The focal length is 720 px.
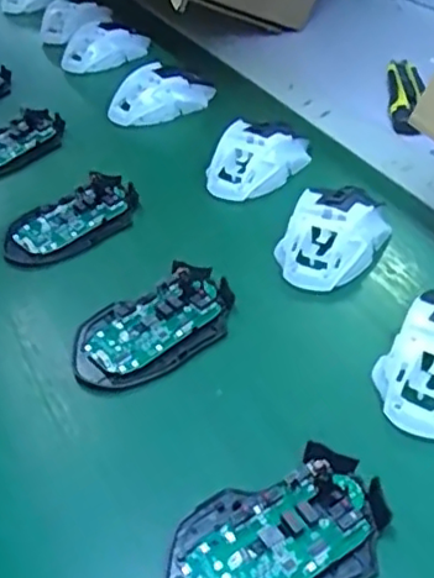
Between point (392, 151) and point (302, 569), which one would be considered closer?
point (302, 569)

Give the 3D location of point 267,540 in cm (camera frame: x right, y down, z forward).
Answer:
(2.5, 12.3, 36.8)

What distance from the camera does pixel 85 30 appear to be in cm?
83.7

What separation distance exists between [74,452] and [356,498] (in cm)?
16.9

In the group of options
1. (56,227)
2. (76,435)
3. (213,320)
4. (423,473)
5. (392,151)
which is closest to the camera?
(423,473)

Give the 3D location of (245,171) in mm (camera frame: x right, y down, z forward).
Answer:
(24, -100, 604)

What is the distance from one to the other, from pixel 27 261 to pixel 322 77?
41.9cm

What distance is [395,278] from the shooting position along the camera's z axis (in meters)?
0.524

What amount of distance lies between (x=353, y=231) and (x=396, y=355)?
11.5 centimetres

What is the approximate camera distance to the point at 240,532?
371mm

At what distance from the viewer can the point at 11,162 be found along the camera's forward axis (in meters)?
0.658

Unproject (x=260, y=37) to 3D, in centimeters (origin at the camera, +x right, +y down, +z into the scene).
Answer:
(5.2, -30.5, 85.8)

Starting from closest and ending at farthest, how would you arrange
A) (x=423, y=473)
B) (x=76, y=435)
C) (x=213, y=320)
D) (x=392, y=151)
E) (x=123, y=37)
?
(x=423, y=473) < (x=76, y=435) < (x=213, y=320) < (x=392, y=151) < (x=123, y=37)

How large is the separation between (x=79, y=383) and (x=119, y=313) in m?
0.056

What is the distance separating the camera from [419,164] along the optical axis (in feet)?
2.060

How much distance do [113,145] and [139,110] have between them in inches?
1.76

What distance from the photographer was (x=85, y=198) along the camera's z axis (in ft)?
1.958

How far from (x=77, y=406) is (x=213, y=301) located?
0.374 ft

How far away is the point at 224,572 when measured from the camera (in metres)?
0.356

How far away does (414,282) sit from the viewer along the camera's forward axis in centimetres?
52.3

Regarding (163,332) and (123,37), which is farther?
(123,37)

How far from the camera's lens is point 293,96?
727 mm

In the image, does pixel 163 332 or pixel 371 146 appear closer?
pixel 163 332
